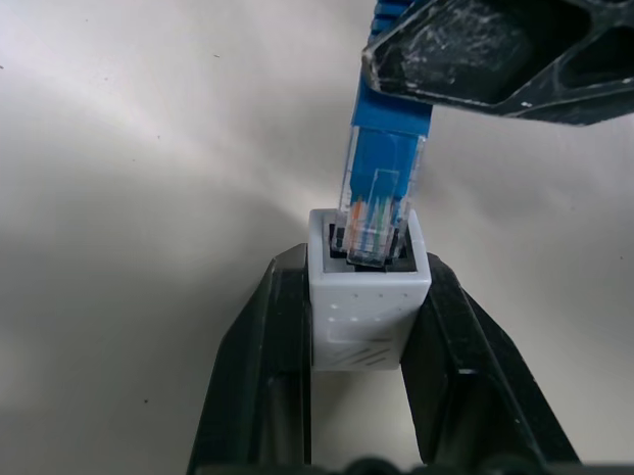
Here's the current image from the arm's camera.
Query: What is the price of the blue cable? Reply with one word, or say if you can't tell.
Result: Unknown
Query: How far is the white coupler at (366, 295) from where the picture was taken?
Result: approximately 7.1 centimetres
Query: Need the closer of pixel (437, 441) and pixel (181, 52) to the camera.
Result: pixel (437, 441)
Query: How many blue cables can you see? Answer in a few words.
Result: Just one blue cable
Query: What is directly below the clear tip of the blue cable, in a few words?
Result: A white block with an opening
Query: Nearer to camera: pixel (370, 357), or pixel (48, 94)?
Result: pixel (370, 357)
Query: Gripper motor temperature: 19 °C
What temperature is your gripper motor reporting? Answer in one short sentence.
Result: My gripper motor is reporting 19 °C.
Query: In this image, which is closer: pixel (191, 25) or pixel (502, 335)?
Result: pixel (502, 335)
